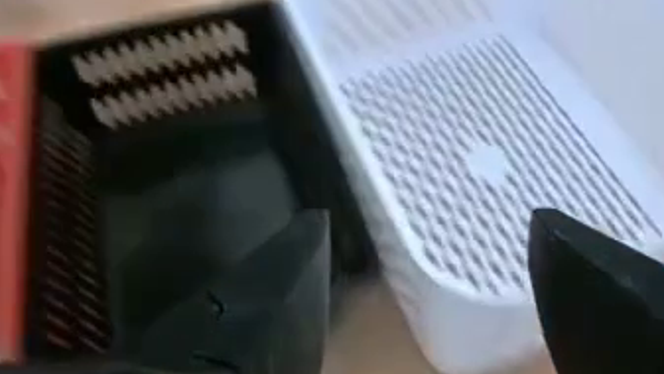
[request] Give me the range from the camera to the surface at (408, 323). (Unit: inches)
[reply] About 9.6 inches.
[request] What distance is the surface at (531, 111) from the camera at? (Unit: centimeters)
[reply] About 30.5 centimeters.
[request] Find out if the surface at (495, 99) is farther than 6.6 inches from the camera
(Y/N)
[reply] Y.
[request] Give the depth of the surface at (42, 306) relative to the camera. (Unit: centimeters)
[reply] About 22.1 centimeters.
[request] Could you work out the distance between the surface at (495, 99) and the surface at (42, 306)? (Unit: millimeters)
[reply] About 216 millimeters.
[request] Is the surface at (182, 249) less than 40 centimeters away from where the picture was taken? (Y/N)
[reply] Y.
